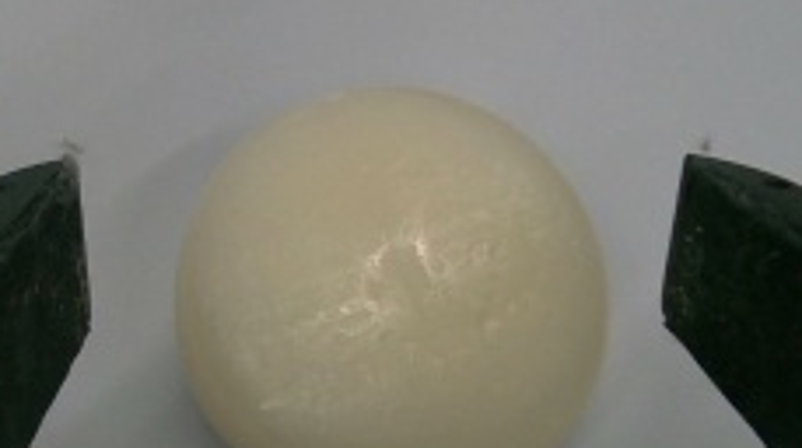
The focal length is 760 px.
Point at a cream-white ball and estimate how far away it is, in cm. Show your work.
Location: (393, 313)
Endpoints: (180, 302), (604, 302)
Size in pixels = 604 - 180 = 424 px
True size: about 6.3 cm
Depth = focal length * true size / size in pixels = 760 * 6.3 / 424 = 11.3 cm
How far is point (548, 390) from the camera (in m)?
0.105
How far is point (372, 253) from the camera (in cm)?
11.2
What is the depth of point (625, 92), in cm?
16.6
